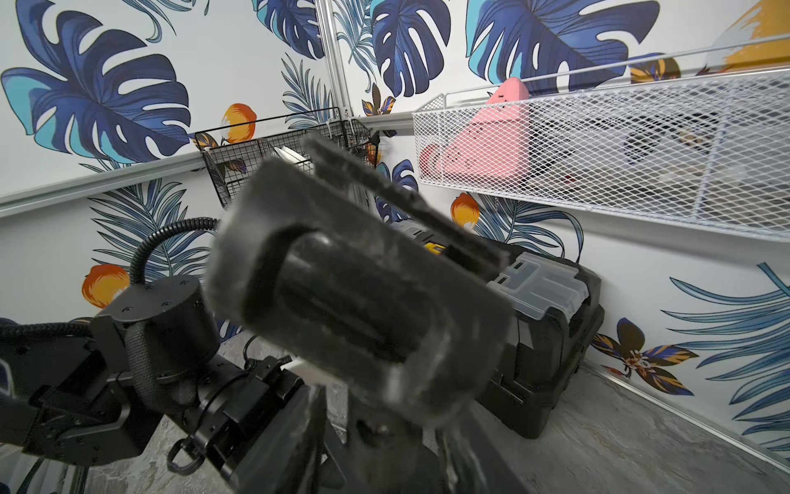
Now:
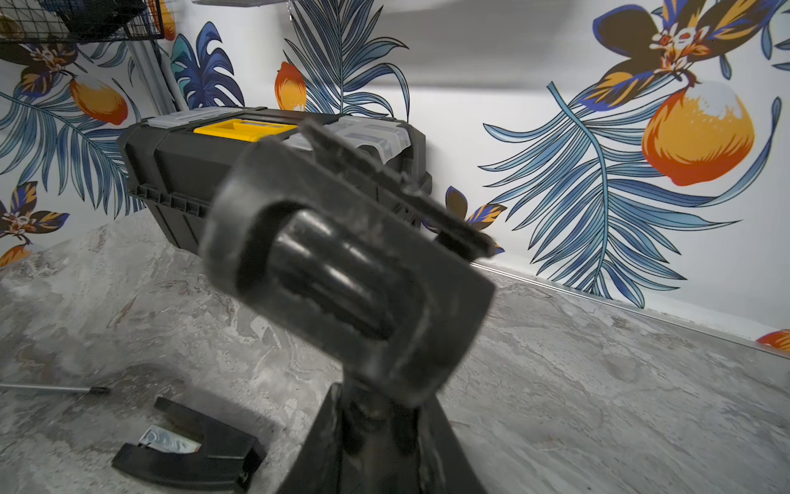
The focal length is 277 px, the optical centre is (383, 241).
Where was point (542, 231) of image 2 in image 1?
[753, 392]
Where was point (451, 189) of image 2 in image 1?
[624, 321]
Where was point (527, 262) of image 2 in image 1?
[728, 417]
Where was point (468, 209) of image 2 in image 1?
[645, 344]
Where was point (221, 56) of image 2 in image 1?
[410, 179]
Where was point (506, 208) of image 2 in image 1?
[698, 356]
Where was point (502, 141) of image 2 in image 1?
[695, 297]
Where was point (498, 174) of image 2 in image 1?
[689, 323]
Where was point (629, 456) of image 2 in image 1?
out of view
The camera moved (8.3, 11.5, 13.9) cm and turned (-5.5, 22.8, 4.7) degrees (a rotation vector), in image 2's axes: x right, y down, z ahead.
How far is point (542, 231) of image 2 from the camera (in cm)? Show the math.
Same point in image 1: (753, 392)
Lens distortion: small, but non-square pixels can throw off triangulation
Depth ≈ 37.4 cm
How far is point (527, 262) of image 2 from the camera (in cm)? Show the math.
Same point in image 1: (728, 417)
Lens distortion: small, but non-square pixels can throw off triangulation
Depth ≈ 40.8 cm
